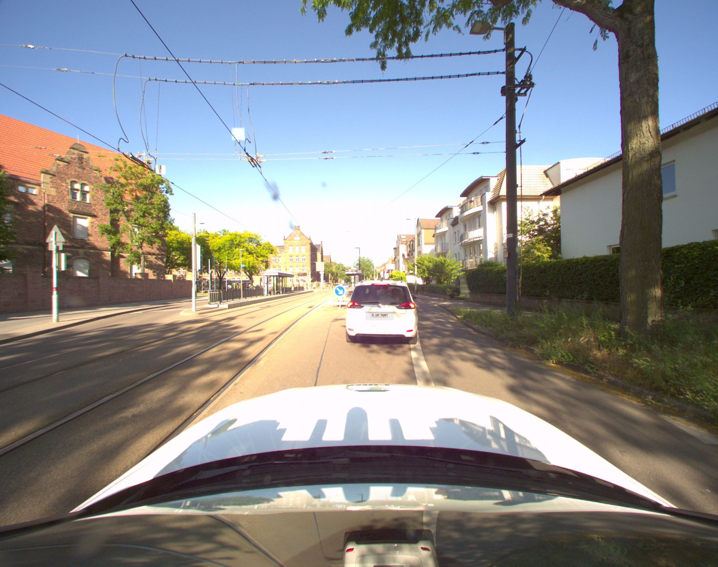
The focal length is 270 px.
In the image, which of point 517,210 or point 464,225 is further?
point 464,225

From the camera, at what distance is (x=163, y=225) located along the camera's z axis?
3272 cm

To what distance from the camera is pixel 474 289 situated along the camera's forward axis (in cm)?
1832

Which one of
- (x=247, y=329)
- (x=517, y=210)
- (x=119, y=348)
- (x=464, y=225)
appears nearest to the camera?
(x=119, y=348)

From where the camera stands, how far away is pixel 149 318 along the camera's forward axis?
13.0 m

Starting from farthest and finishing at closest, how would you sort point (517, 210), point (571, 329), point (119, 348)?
point (517, 210) → point (119, 348) → point (571, 329)

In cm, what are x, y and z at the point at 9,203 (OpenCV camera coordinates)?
(-2289, -503, 1732)

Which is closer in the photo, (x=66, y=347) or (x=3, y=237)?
(x=66, y=347)

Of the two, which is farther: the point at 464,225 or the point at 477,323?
the point at 464,225

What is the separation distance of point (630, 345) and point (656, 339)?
1.83 ft

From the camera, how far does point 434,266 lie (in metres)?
30.0

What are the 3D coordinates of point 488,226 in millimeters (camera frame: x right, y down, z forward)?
(11428, -5050, 24676)

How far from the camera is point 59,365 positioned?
18.0ft

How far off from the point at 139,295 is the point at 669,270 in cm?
3332

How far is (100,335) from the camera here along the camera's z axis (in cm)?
858

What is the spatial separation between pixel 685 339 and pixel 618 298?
1.01m

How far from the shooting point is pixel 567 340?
5.32 m

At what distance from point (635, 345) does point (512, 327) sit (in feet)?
10.3

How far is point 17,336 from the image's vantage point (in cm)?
836

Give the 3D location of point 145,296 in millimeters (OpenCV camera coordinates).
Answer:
(-20456, 1350, 25101)

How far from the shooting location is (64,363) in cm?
562

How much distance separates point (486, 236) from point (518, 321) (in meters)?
19.8

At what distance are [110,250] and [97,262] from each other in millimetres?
1918
